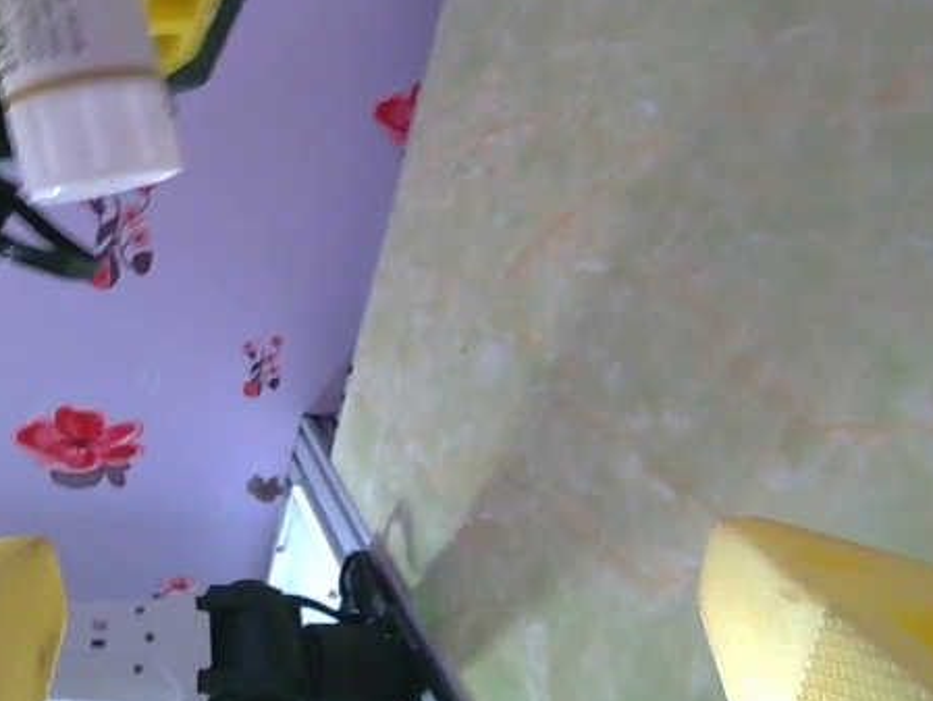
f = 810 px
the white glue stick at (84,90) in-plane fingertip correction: left: 4.4 cm, then up: 4.3 cm
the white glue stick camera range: 12.1 cm
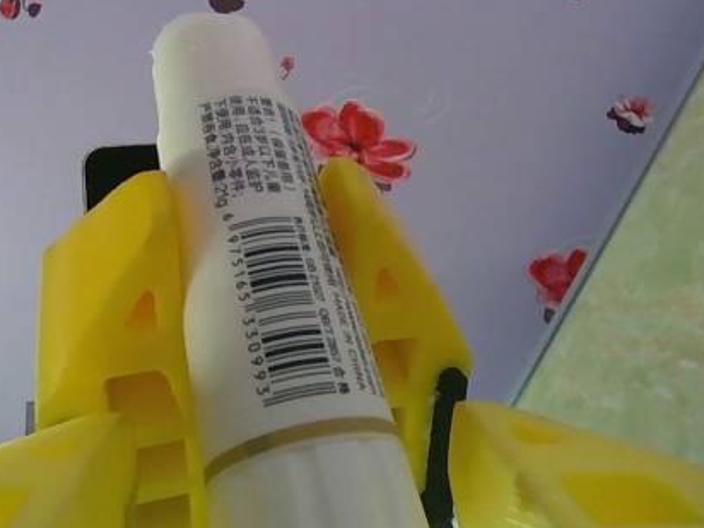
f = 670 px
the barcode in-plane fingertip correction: left: 0.1 cm, then up: 2.2 cm
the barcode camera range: 8.1 cm
